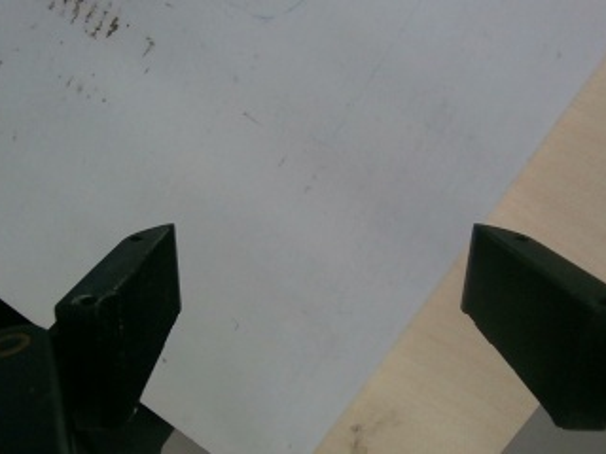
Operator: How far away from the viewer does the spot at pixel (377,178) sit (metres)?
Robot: about 0.30 metres
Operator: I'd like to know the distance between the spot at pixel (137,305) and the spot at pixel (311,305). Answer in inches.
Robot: about 9 inches
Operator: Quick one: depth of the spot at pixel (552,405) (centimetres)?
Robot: about 8 centimetres
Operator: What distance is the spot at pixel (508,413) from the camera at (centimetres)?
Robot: about 32 centimetres
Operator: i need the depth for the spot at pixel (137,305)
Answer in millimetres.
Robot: about 75 millimetres
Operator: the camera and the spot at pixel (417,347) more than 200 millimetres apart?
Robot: yes
